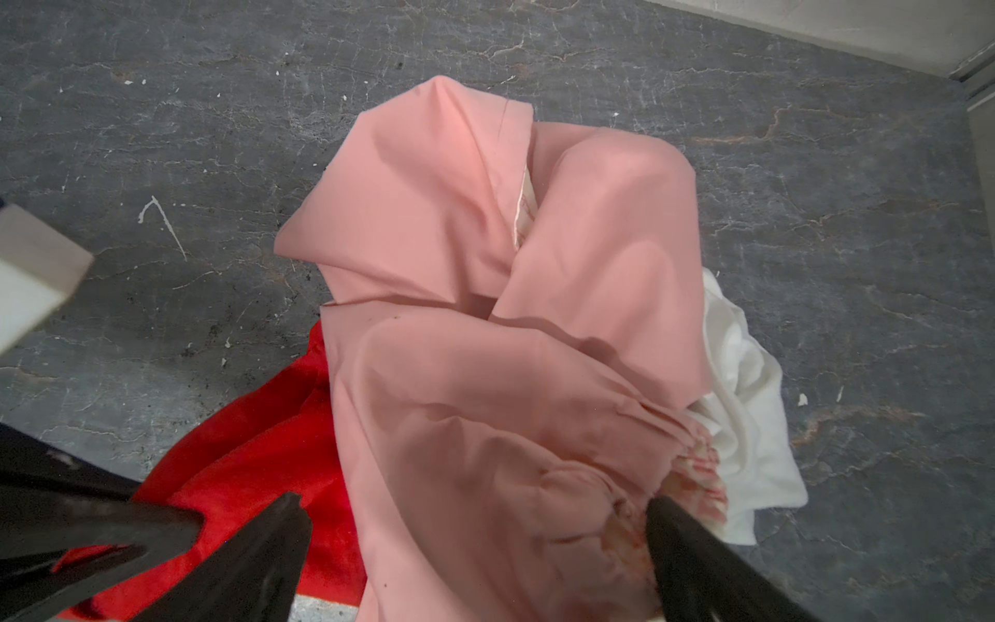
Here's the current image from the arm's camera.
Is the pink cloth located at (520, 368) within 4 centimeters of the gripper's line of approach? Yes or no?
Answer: Yes.
